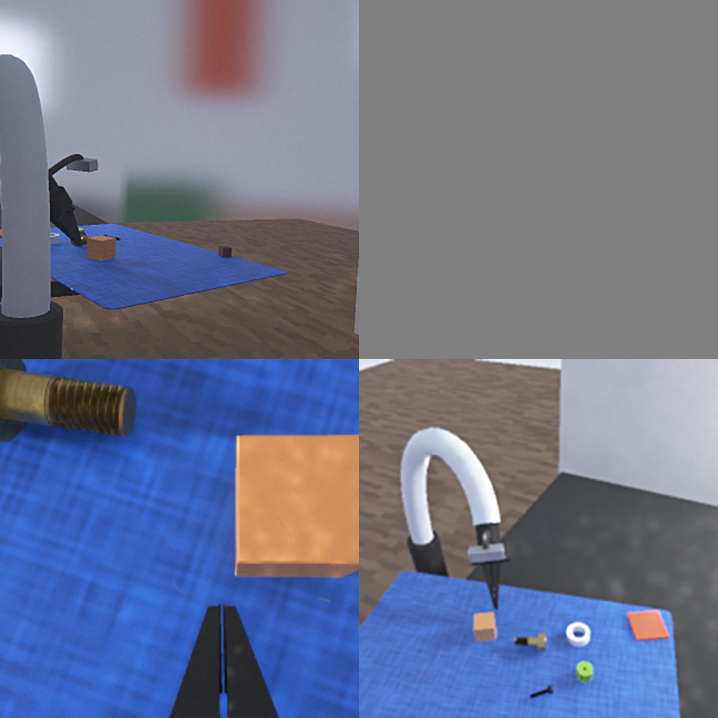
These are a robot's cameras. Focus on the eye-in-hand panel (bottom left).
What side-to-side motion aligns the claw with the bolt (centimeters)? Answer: left by 7.2 centimeters
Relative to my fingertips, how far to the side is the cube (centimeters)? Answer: right by 2.6 centimeters
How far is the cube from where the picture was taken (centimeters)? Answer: 14.5 centimeters
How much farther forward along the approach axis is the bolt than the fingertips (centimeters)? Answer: 5.9 centimeters
